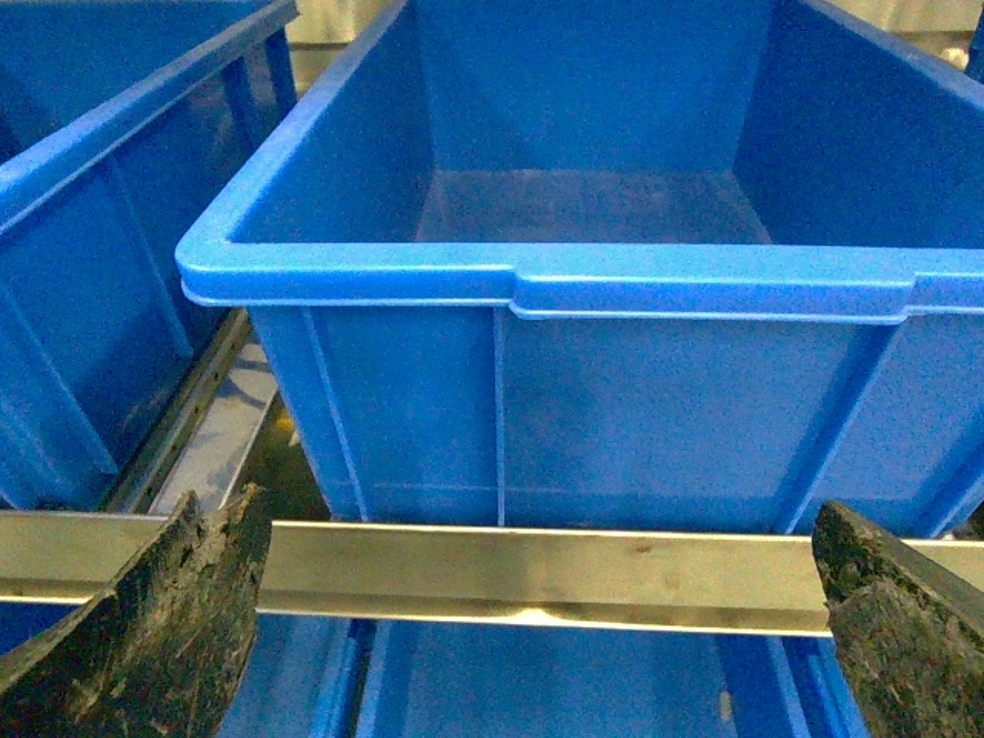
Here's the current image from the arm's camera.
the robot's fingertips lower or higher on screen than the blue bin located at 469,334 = lower
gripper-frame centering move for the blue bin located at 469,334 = 16 mm left; 24 mm down
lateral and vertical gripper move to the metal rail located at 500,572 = 5 mm left; 150 mm down
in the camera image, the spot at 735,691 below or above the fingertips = below
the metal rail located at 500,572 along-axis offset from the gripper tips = 123 mm
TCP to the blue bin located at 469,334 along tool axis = 115 mm
